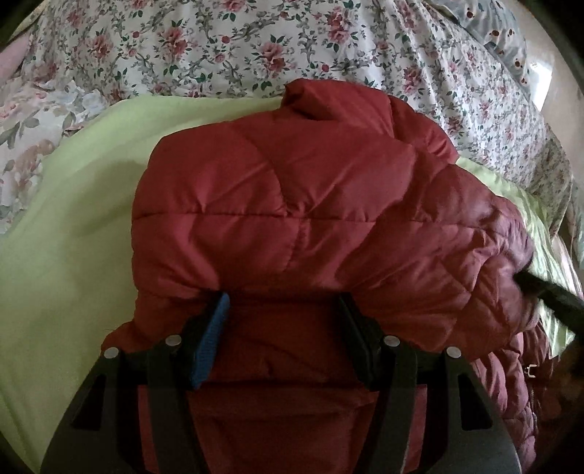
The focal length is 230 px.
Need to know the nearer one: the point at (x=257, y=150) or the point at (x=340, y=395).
the point at (x=340, y=395)

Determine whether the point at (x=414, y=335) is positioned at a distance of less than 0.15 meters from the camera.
yes

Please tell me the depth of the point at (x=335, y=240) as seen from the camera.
~0.103 meters

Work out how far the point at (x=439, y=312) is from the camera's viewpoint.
~0.099 meters

